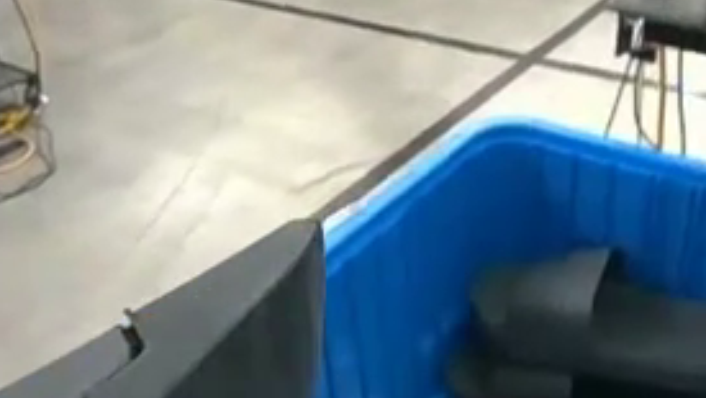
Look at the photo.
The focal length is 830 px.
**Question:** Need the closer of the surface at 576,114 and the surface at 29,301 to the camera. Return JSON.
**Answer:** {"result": "surface at 29,301"}

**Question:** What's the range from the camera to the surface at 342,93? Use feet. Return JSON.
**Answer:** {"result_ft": 10.1}

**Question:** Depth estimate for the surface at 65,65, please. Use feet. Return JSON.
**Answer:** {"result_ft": 11.7}

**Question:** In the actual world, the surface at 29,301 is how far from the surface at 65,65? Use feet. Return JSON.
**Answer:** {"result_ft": 5.2}

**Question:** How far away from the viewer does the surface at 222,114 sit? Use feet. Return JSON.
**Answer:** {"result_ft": 10.0}

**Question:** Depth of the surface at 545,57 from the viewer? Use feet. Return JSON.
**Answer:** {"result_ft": 10.4}

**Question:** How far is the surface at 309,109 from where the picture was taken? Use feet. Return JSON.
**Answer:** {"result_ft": 9.9}

